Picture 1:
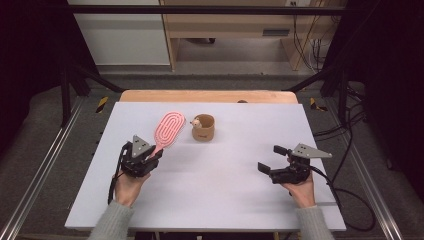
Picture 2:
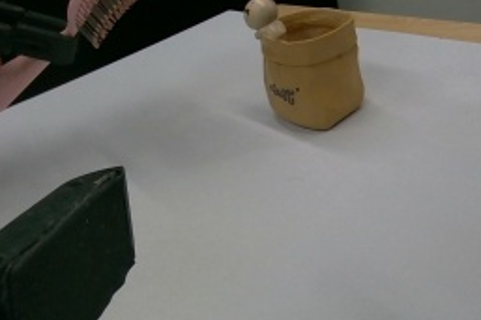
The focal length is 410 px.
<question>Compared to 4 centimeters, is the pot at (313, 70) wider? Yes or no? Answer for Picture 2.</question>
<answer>Yes.</answer>
